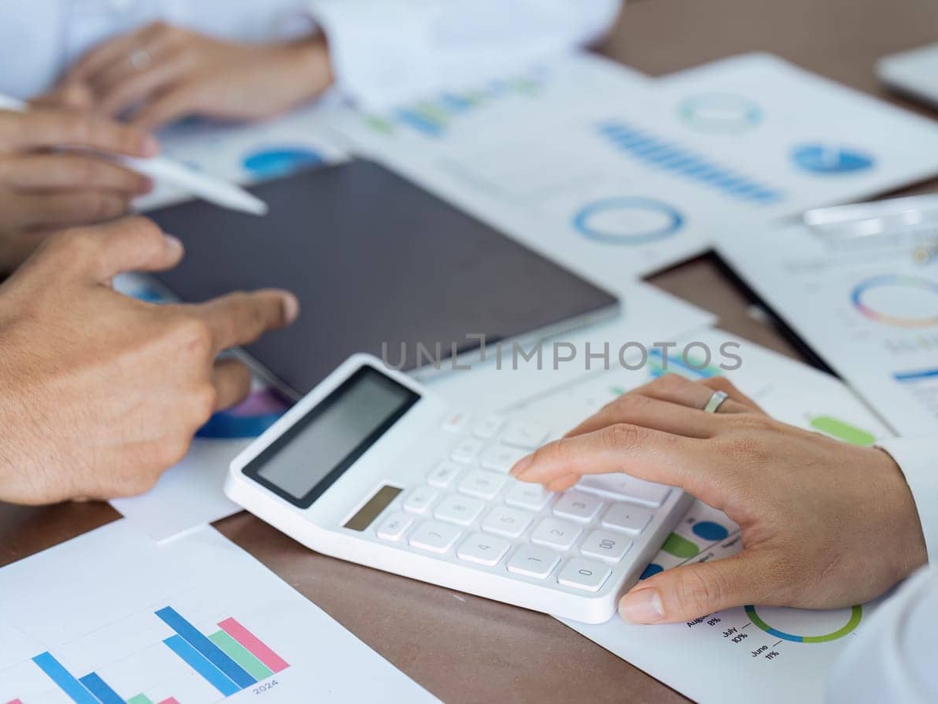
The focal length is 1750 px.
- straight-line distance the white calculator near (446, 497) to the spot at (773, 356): 18 cm
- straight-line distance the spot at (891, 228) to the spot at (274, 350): 31 cm
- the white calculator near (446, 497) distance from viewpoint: 64 cm
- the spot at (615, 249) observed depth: 84 cm
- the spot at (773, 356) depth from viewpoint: 75 cm
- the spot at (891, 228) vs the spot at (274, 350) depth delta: 12 cm
